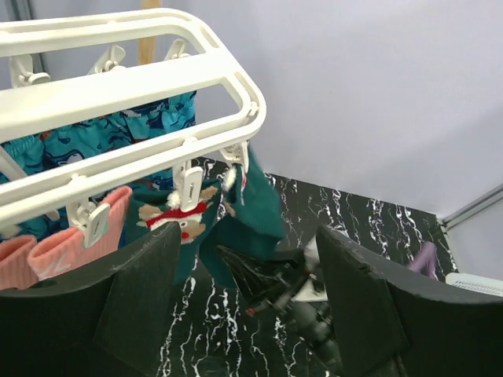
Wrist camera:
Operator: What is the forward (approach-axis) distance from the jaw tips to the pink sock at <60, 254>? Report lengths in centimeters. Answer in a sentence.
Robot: That'd be 0.9 centimetres.
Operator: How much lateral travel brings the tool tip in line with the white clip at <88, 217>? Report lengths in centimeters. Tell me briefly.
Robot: 10.4 centimetres left or so.
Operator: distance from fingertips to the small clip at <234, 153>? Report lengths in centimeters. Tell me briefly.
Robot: roughly 12.4 centimetres
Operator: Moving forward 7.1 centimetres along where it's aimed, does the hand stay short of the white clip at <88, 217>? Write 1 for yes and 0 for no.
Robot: 0
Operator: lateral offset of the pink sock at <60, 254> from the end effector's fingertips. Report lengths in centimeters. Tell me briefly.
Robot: Something like 11.7 centimetres left.
